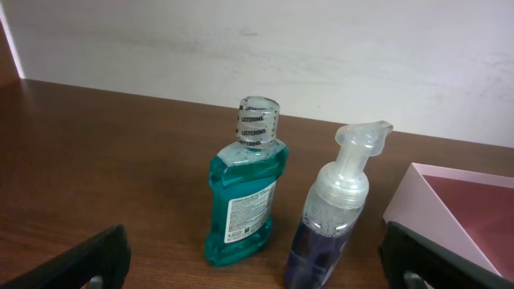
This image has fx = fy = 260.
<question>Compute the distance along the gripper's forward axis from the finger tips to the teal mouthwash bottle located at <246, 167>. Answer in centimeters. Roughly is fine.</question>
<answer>11</answer>
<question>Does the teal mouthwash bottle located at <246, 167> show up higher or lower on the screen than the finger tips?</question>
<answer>higher</answer>
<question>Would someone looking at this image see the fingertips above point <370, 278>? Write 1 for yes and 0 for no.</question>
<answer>1</answer>
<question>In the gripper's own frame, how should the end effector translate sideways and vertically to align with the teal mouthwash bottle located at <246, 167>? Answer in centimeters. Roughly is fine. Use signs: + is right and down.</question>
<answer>(-1, 3)</answer>
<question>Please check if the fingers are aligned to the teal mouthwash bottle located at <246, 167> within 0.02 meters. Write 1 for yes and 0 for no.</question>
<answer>0</answer>
